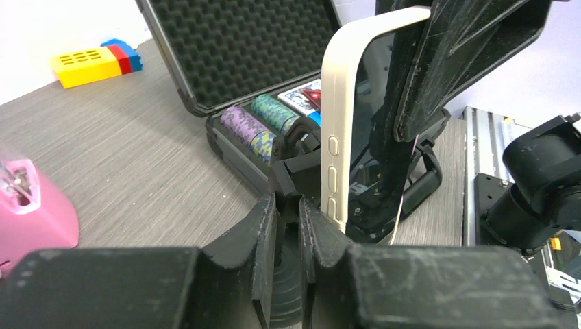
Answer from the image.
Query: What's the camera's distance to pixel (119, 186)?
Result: 14.8in, roughly.
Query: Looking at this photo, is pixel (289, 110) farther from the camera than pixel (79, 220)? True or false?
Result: true
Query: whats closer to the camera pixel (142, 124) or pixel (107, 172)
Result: It looks like pixel (107, 172) is nearer.
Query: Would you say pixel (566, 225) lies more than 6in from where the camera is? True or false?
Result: true
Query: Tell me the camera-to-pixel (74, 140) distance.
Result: 16.9in or so.
